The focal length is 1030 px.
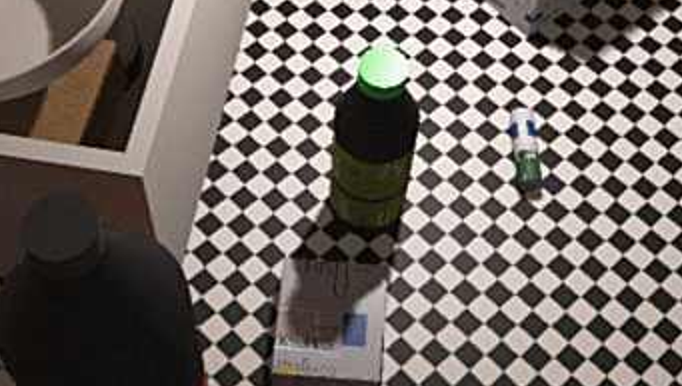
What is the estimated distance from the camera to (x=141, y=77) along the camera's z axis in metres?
0.810

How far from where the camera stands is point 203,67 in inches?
27.25

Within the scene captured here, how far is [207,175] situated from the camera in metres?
0.769

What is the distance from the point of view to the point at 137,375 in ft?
1.433

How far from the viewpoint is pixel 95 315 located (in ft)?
1.357

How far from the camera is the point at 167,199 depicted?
0.643 m

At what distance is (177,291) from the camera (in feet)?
1.489
